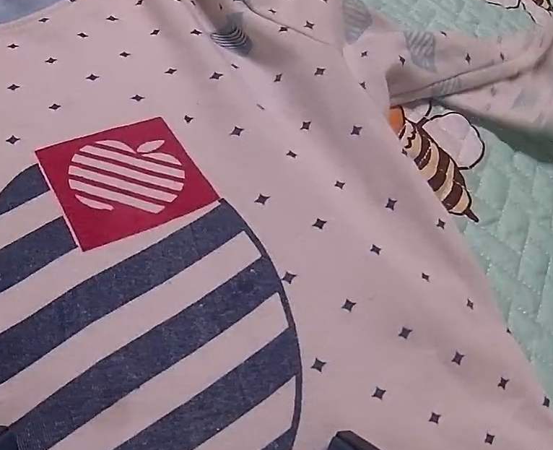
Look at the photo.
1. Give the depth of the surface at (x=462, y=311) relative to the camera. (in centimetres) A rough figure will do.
Depth: 19 centimetres.
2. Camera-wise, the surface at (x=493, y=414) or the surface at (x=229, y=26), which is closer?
The nearer one is the surface at (x=493, y=414).
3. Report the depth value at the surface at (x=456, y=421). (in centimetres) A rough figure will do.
Its depth is about 16 centimetres.
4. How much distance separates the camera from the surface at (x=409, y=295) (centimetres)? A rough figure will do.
It's about 19 centimetres away.
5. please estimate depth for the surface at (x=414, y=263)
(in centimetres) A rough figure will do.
Roughly 19 centimetres from the viewpoint.
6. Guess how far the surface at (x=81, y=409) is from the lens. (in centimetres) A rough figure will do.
Roughly 13 centimetres from the viewpoint.
